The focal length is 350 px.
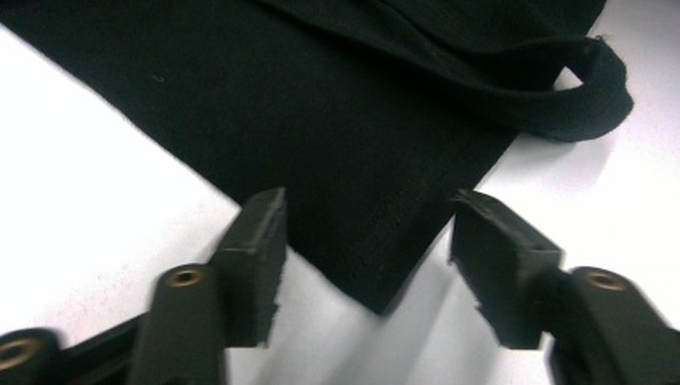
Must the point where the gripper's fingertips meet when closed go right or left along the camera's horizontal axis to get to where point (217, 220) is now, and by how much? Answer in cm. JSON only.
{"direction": "left", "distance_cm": 4.9}

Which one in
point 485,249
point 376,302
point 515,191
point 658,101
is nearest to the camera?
point 485,249

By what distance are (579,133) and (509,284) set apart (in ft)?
0.257

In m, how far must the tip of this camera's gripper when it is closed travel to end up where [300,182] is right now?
0.027

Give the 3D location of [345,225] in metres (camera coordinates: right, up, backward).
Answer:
(0.002, -0.011, -0.113)

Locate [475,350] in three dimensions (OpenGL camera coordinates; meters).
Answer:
(0.039, -0.046, -0.101)

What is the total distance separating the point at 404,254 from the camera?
11.0cm

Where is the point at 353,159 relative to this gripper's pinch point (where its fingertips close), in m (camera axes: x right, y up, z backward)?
(-0.005, 0.019, -0.012)

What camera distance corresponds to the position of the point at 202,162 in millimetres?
120

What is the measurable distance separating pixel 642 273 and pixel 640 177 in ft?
0.136

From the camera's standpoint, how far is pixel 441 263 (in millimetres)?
112

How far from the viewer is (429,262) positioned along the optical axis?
0.112 meters

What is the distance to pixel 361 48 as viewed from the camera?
0.145m

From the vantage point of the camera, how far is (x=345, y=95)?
13.9cm

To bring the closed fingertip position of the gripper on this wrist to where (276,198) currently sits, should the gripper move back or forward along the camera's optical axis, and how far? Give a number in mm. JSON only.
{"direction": "back", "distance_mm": 25}

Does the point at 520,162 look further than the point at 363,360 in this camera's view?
Yes

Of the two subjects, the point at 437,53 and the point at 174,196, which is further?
the point at 437,53

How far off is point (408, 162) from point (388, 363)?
6.6 cm

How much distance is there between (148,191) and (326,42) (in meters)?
0.094

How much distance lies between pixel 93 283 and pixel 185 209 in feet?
0.106

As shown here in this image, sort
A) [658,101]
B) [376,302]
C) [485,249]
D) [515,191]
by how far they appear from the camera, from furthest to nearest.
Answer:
[658,101] → [515,191] → [376,302] → [485,249]

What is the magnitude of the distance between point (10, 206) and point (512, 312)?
0.144 metres

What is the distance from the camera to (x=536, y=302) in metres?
0.066

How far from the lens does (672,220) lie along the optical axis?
0.419ft

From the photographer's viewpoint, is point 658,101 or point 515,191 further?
point 658,101

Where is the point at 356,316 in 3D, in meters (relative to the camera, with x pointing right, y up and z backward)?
(0.005, -0.036, -0.102)

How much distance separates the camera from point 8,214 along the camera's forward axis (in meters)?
0.107
